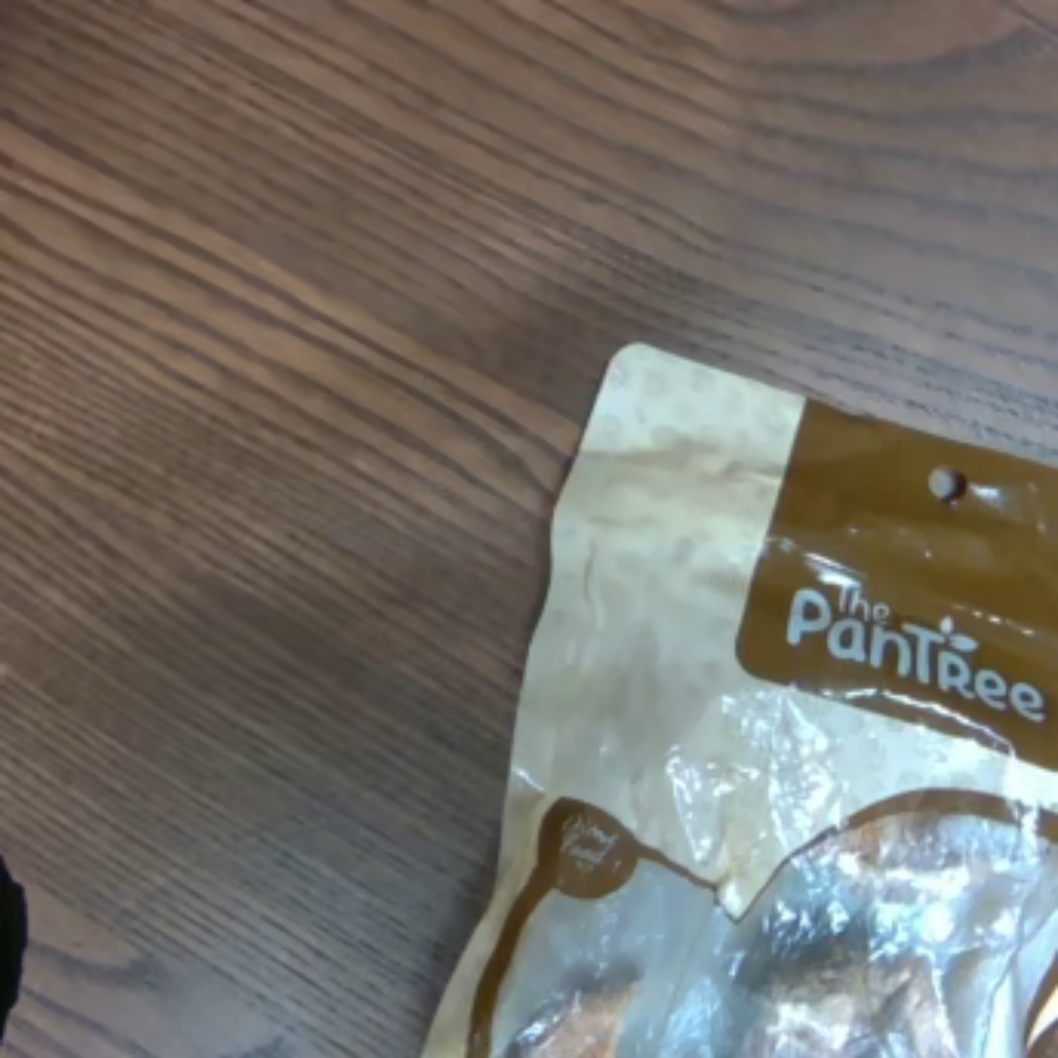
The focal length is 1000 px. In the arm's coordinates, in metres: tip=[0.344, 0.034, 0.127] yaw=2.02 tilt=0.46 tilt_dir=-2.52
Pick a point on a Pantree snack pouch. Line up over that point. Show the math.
Pantree snack pouch: at (930, 619)
Where the gripper would land: (575, 712)
Gap right in the picture ~ 0.072 m
Gap up in the picture ~ 0.021 m
Picture right, in the arm's axes = (cos(yaw), sin(yaw)) = (cos(2.02), sin(2.02)) = (-0.434, 0.901)
Picture up, in the arm's axes = (-sin(yaw), cos(yaw)) = (-0.901, -0.434)
Move = gap right * picture right + gap up * picture up = 0.072 * (-0.434, 0.901) + 0.021 * (-0.901, -0.434) = (-0.050, 0.056) m
Target = tip + move = (0.344, 0.034) + (-0.050, 0.056) = (0.294, 0.090) m
Length of the move = sqrt((-0.050)**2 + 0.056**2) = 0.075 m
Lined up before the move (within 0.02 m)? 0.075 >= 0.02, so no
